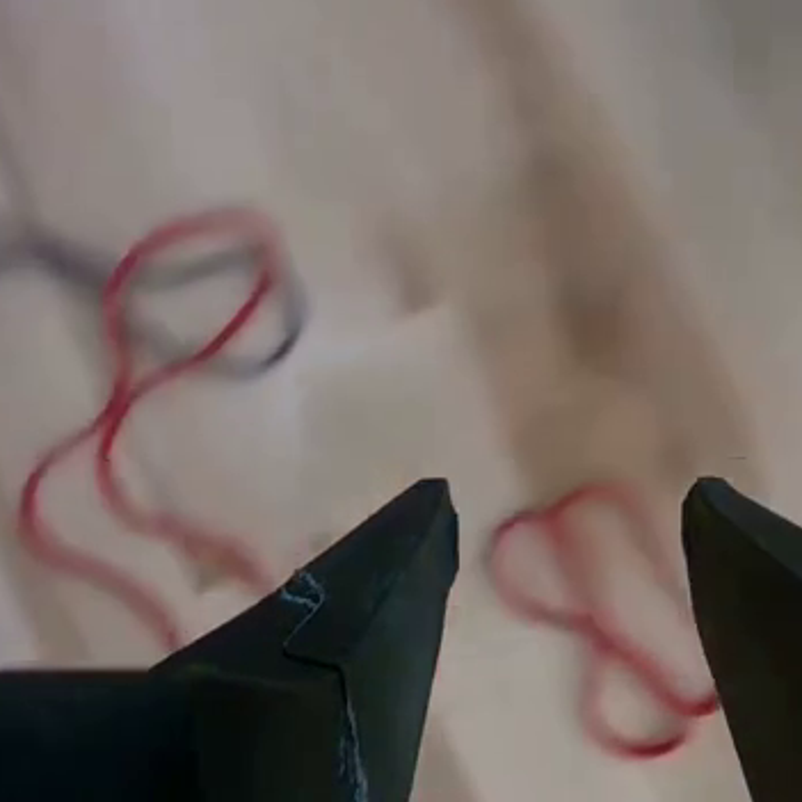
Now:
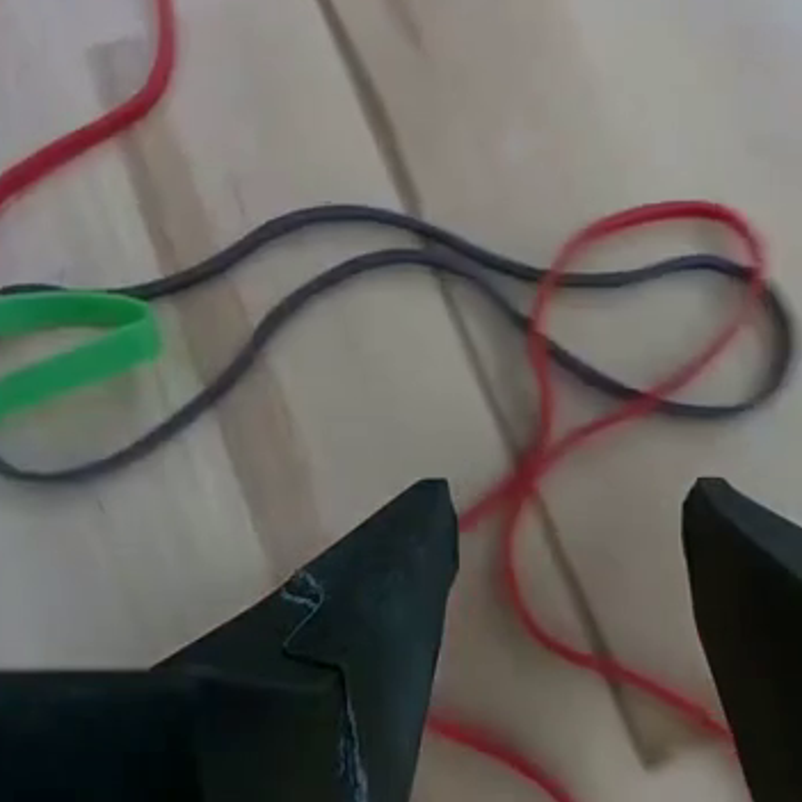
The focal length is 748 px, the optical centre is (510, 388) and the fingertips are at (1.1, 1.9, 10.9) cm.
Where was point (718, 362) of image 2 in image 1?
[249, 323]
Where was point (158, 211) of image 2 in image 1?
out of view
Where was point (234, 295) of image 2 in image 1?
out of view
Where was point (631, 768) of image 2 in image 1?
[191, 589]
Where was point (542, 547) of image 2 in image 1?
[130, 455]
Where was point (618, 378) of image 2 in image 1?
[177, 338]
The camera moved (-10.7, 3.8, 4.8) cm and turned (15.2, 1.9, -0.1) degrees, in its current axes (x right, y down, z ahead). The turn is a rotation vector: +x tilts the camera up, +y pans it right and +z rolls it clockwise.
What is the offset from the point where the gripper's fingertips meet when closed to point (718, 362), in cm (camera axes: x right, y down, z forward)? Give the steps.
In image 1: (249, 323)
Lens distortion: small
With the camera's turn undone = (249, 323) rotated by (-15.2, -1.9, 0.1) degrees = (217, 523)
Shift in x = 217 − 718 = -501 px
Pixels from centre = 217 − 510 = -293 px
Depth = (focal length × move right − pixels from centre × move ahead) ÷ shift = (748 × (-10.7) − (-293) × 4.8) ÷ (-501) = (-8003.6 − (-1406.4)) ÷ (-501) = -6597.2 ÷ (-501) = 13.2 cm
Right of the camera = (x − centre x) × depth ÷ focal length = (718 − 510) × 13.2 ÷ 748 = 3.7 cm
Down from the camera = (y − centre y) × depth ÷ focal length = (362 − 388) × 13.2 ÷ 748 = -0.5 cm
From the fingertips = (right, down, depth) − fingertips = (3.7, -0.5, 13.2) − (1.1, 1.9, 10.9) = (2.6, -2.4, 2.3) cm
Would closing now pinch that exact spot? no
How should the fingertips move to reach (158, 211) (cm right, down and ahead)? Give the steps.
In image 1: out of view, so can't triangulate
Depth by eye ≈ 13.1 cm
Right of the camera = (x − centre x) × depth ÷ focal length = (158 − 510) × 13.1 ÷ 748 = -6.2 cm
Down from the camera = (y − centre y) × depth ÷ focal length = (211 − 388) × 13.1 ÷ 748 = -3.1 cm
From the fingertips = (right, down, depth) − fingertips = (-6.2, -3.1, 13.1) − (1.1, 1.9, 10.9) = (-7.3, -5.0, 2.2) cm
Would closing now pinch that exact spot? no
